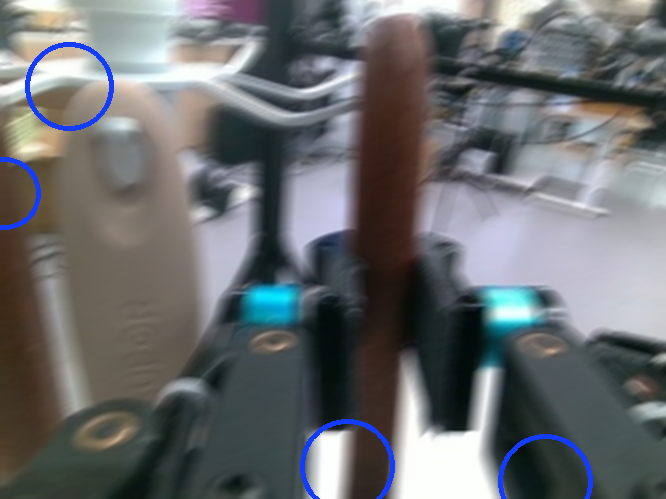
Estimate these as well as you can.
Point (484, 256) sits 2.42 m from the camera.
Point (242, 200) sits 2.74 m from the camera.
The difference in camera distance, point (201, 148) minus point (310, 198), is 0.45 m.
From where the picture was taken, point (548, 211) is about 3.18 m away.
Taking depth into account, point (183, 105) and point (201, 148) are 0.36 m apart.
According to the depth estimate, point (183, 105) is 3.11 m from the camera.
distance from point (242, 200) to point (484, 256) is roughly 1.43 m
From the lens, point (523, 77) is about 1.06 m away.
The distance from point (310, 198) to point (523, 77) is 1.95 m.
